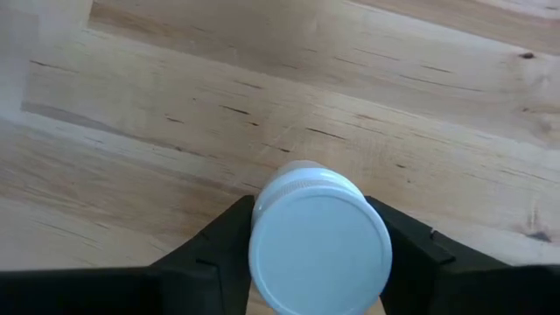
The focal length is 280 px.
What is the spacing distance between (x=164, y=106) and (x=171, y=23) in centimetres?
4.0

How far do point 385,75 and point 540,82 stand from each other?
0.074m

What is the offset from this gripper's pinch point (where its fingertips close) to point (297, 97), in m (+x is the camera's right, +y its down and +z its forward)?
(-0.005, -0.047, 0.027)

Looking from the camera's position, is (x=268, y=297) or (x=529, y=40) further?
(x=529, y=40)

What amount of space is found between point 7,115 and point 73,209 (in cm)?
5.6

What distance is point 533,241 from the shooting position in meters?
0.137

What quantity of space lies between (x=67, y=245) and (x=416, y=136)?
180 millimetres

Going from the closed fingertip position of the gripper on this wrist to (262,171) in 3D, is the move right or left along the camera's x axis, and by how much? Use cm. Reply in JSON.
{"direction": "left", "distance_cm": 2.2}

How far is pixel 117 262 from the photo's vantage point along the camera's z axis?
14.0cm

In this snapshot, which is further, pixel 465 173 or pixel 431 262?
pixel 465 173

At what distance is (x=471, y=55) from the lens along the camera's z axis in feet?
0.441

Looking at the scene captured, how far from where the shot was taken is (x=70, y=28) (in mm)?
136

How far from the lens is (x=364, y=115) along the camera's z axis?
0.446ft

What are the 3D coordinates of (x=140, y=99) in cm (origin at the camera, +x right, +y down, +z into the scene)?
(-7.0, -2.8, 13.7)

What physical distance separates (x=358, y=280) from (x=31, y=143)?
16.3 cm

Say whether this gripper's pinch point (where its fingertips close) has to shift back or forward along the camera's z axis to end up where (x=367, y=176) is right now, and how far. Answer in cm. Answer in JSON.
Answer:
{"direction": "forward", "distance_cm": 2.8}

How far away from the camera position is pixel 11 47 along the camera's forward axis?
137 millimetres

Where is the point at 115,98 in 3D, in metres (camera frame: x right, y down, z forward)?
(-0.083, -0.028, 0.137)

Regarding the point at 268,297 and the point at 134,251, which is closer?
the point at 268,297

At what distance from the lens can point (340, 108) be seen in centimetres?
13.6

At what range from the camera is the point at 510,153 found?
13.6cm

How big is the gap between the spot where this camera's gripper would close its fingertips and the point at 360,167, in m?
0.040

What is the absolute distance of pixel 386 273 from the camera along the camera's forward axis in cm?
7.3

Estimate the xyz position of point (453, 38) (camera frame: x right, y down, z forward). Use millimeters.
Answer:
(80, -56, 134)

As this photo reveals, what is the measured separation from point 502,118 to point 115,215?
0.638 feet
